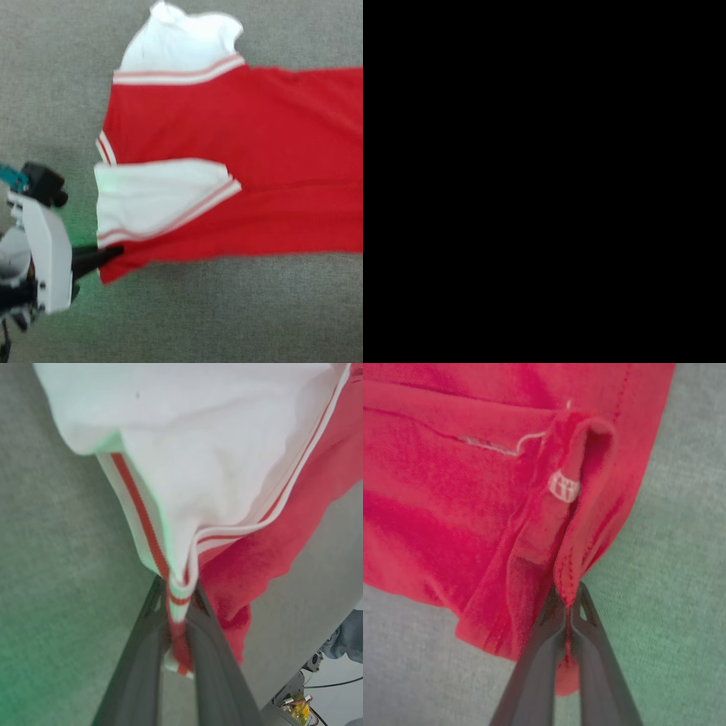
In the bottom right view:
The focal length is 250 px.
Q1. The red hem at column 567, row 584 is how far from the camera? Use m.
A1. 0.085 metres

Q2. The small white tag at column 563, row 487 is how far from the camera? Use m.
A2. 0.083 metres

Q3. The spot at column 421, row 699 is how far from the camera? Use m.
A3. 0.124 metres

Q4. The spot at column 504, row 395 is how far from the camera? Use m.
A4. 0.089 metres

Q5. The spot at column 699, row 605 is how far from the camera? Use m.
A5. 0.096 metres

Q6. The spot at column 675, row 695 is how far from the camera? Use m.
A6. 0.103 metres

